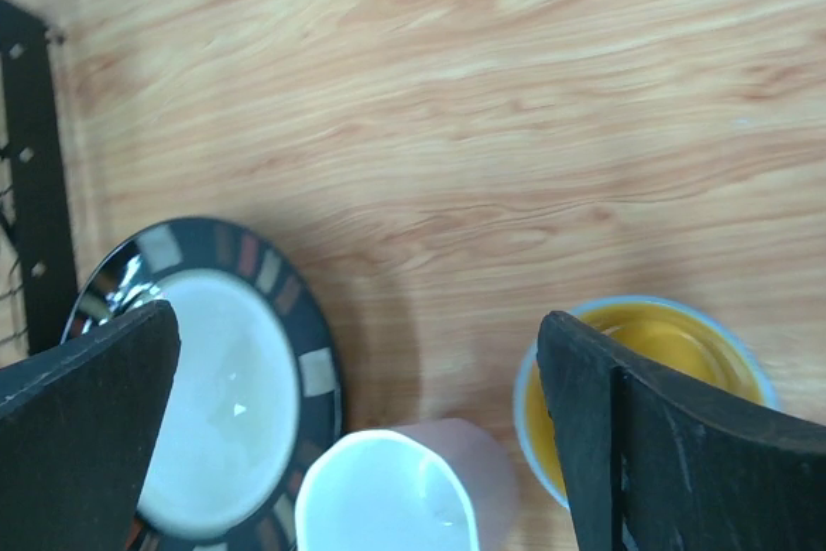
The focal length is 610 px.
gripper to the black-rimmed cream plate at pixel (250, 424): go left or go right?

left

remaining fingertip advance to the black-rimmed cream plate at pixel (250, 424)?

6.5 centimetres

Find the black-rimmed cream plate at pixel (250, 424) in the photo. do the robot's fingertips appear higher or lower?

higher

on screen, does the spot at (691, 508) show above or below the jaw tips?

below

